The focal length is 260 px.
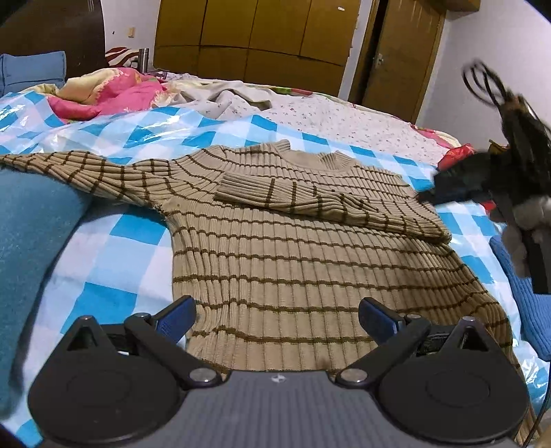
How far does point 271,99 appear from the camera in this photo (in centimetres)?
72.1

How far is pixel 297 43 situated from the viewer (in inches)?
66.17

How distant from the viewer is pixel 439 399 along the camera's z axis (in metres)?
0.042

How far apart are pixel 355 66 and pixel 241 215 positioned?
9.101ft

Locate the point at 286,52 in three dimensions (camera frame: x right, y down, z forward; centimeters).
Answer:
(7.9, -155.3, 173.8)

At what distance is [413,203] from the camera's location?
37.4 cm

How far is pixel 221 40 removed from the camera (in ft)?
5.379

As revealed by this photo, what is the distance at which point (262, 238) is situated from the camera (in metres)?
0.249

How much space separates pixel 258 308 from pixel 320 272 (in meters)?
0.070

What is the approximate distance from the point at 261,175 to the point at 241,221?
0.113 metres

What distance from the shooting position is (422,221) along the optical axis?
320mm

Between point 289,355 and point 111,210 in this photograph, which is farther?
point 111,210

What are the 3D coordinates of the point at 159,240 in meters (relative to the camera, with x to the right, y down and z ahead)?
(-0.113, 0.003, 0.228)

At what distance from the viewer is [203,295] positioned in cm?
18.6

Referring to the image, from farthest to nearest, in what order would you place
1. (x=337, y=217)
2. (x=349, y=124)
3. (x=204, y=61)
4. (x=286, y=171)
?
(x=204, y=61)
(x=349, y=124)
(x=286, y=171)
(x=337, y=217)

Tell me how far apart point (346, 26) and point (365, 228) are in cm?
223.2

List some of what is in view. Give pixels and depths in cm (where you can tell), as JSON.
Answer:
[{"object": "blue-and-white checked plastic sheet", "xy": [114, 237], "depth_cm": 21.6}, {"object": "teal garment", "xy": [31, 248]}, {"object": "tan ribbed sweater", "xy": [293, 255], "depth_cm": 23.8}, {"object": "pink quilt", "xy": [114, 93], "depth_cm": 55.9}]

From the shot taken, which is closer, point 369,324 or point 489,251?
point 369,324
